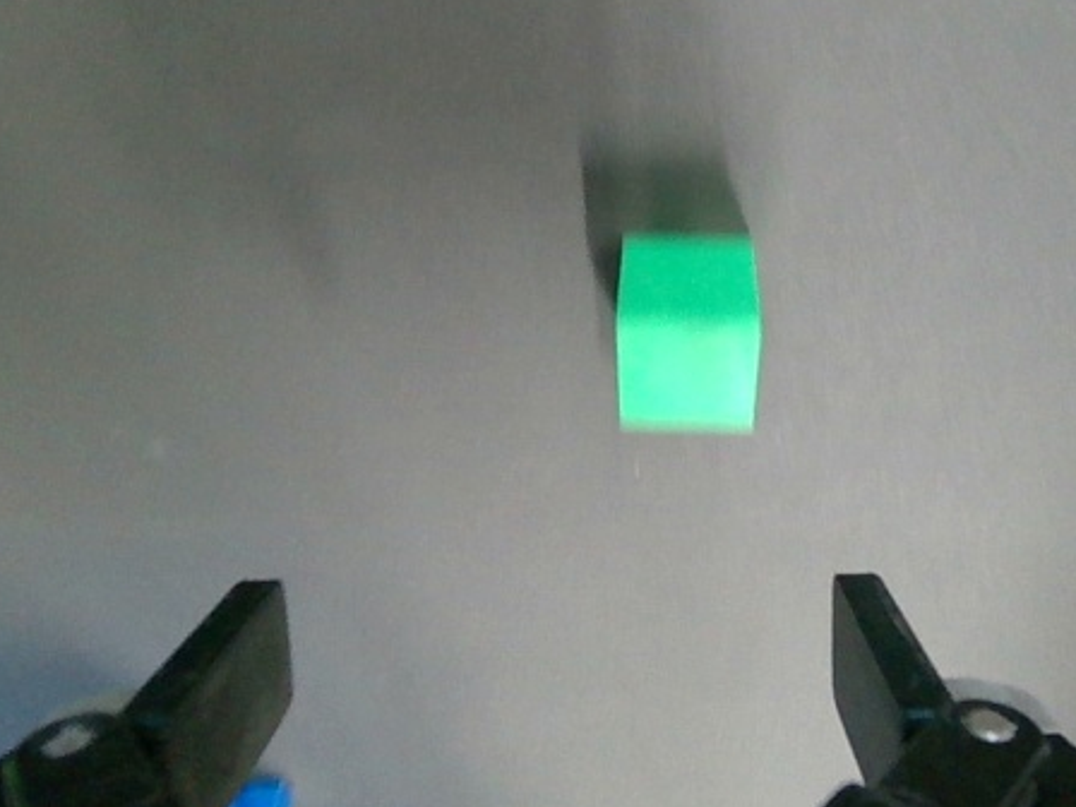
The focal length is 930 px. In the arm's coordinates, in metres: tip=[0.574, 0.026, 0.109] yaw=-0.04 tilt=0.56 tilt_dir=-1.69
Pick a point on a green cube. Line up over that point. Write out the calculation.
Green cube: pixel (688, 301)
Spot straight below the gripper: (601, 269)
Error right in the image ≈ 0.023 m
Error up in the image ≈ 0.008 m (as if seen from straight overhead; perspective puts the point's pixel below the landing spot)
Image right, in the arm's axes = (cos(yaw), sin(yaw)) = (cos(-0.04), sin(-0.04)) = (0.999, -0.040)
Image up, in the arm's axes = (-sin(yaw), cos(yaw)) = (0.040, 0.999)
Move = error right * image right + error up * image up = 0.023 * (0.999, -0.040) + 0.008 * (0.040, 0.999) = (0.023, 0.007) m
Target = tip + move = (0.574, 0.026) + (0.023, 0.007) = (0.597, 0.033) m
Length of the move = sqrt(0.023^2 + 0.007^2) = 0.024 m
Lined up before the move (within 0.02 m)? 0.024 >= 0.02, so no
